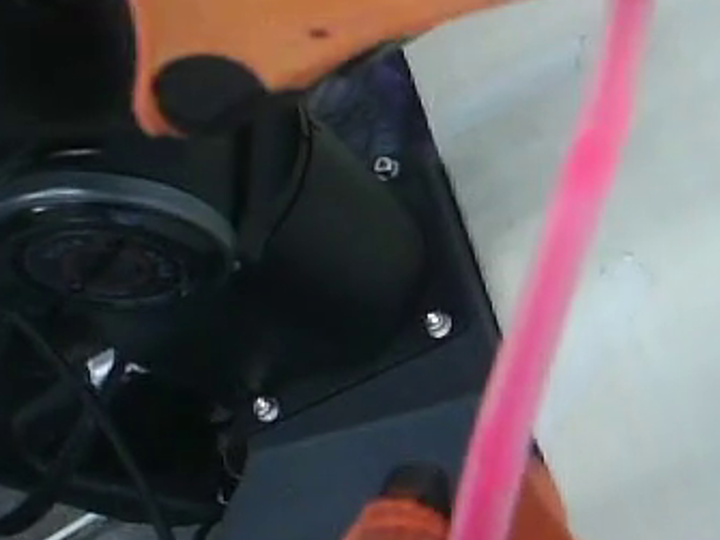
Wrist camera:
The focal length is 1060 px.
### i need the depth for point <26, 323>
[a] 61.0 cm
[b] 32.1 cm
b

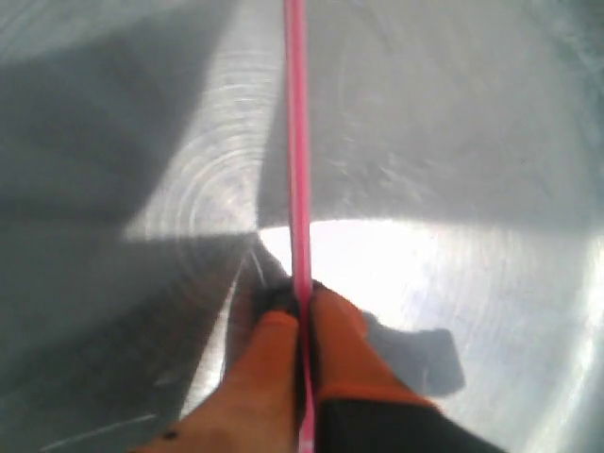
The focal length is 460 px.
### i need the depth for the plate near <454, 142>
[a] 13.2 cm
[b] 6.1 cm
a

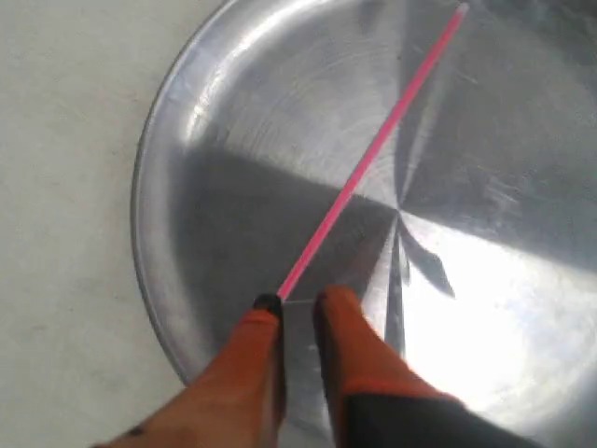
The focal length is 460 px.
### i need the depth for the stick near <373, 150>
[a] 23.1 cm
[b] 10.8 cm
a

